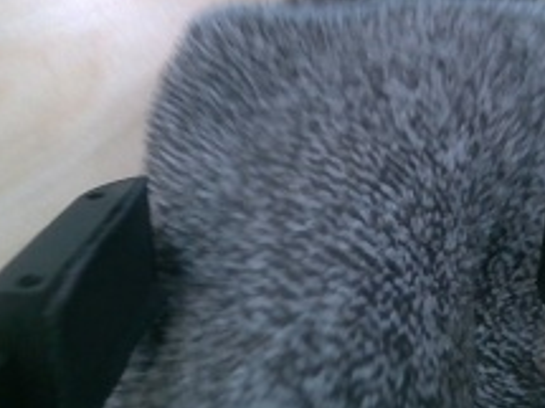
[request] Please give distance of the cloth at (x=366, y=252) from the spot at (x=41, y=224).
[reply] ~0.079 meters
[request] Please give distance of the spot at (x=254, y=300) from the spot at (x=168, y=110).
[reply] ~0.043 meters
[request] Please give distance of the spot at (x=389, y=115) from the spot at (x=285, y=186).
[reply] ~0.023 meters
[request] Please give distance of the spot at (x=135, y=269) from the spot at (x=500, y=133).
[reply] ~0.067 meters
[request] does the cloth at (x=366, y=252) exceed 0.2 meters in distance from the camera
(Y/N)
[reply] N
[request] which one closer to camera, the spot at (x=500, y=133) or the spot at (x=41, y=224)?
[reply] The spot at (x=500, y=133)
